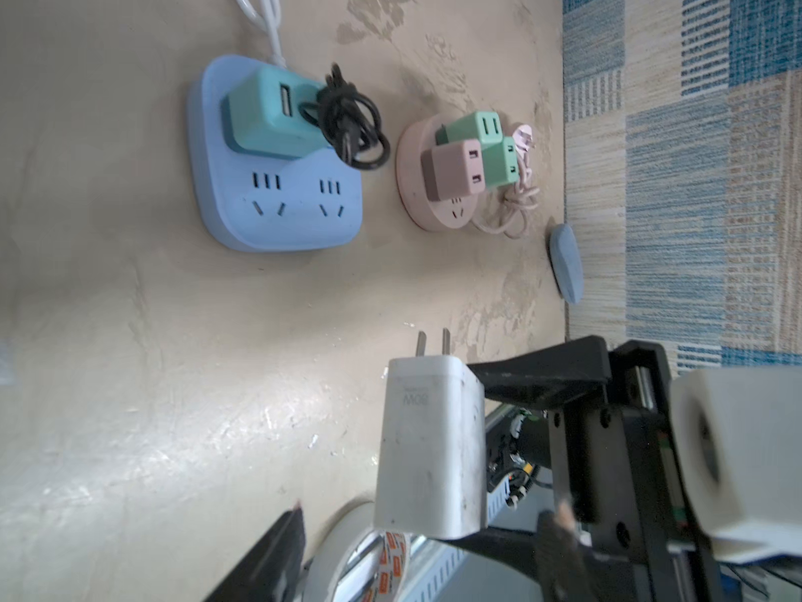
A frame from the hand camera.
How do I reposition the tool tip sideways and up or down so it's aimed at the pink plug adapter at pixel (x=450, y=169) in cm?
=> right by 2.4, up by 4.3
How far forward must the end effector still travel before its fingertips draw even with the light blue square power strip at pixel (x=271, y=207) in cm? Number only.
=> 13.5
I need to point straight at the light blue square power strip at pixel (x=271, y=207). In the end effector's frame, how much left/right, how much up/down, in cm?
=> left by 8.9, up by 4.0
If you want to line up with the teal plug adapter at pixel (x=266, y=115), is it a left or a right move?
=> left
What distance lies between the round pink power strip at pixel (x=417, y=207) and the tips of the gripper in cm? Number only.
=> 25.4
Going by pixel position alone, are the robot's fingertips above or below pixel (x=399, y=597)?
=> above
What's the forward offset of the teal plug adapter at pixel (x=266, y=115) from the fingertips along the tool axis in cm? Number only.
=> 11.3
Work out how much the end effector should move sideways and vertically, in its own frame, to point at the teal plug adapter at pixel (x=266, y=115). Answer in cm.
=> left by 7.4, up by 8.6
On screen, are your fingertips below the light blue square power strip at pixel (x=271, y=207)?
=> yes
